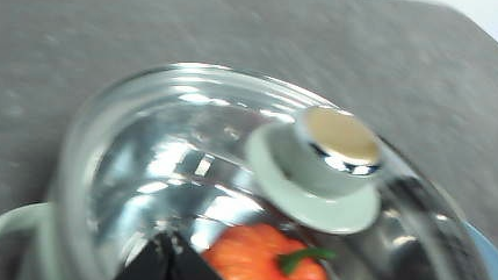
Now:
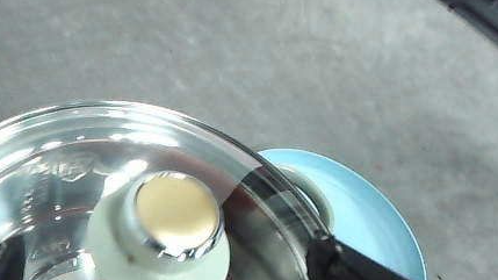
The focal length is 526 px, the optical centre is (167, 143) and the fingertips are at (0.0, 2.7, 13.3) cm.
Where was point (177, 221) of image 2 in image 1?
[339, 142]
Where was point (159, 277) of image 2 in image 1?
[310, 195]
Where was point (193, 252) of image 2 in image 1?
[351, 168]
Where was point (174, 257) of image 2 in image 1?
[334, 168]
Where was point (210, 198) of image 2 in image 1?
[369, 135]
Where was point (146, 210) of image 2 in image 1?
[312, 128]
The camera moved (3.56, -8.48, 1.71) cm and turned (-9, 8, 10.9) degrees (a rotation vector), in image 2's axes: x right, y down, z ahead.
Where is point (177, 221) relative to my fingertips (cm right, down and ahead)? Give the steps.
Same point in image 1: (339, 142)
Lens distortion: small
With the camera's turn undone = (339, 142) rotated by (9, -8, -10.9) degrees = (252, 35)
Shift in y = 35 − 221 = -186 px
Pixels from centre = 35 − 143 = -108 px
Depth = (focal length × move down − pixels from centre × move ahead) ÷ shift = (526 × (-8.48) − (-108) × 1.71) ÷ (-186) = (-4460.48 − (-184.68)) ÷ (-186) = -4275.8 ÷ (-186) = 23.0 cm
Right of the camera = (x − centre x) × depth ÷ focal length = (177 − 167) × 23.0 ÷ 526 = 0.4 cm
Down from the camera = (y − centre y) × depth ÷ focal length = (221 − 143) × 23.0 ÷ 526 = 3.4 cm
From the fingertips = (right, down, depth) − fingertips = (0.4, 3.4, 23.0) − (0.0, 2.7, 13.3) = (0.4, 0.7, 9.7) cm
Is that point where the fingertips would close? no
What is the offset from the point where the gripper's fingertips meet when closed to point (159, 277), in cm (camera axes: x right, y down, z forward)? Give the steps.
Same point in image 1: (310, 195)
Lens distortion: small
With the camera's turn undone = (310, 195) rotated by (9, -8, -10.9) degrees = (233, 92)
Shift in y = 92 − 277 = -185 px
Pixels from centre = 92 − 143 = -51 px
Depth = (focal length × move down − pixels from centre × move ahead) ÷ shift = (526 × (-8.48) − (-51) × 1.71) ÷ (-185) = (-4460.48 − (-87.21)) ÷ (-185) = -4373.27 ÷ (-185) = 23.6 cm
Right of the camera = (x − centre x) × depth ÷ focal length = (159 − 167) × 23.6 ÷ 526 = -0.4 cm
Down from the camera = (y − centre y) × depth ÷ focal length = (277 − 143) × 23.6 ÷ 526 = 6.0 cm
From the fingertips = (right, down, depth) − fingertips = (-0.4, 6.0, 23.6) − (0.0, 2.7, 13.3) = (-0.4, 3.3, 10.3) cm
Is that point where the fingertips would close? no
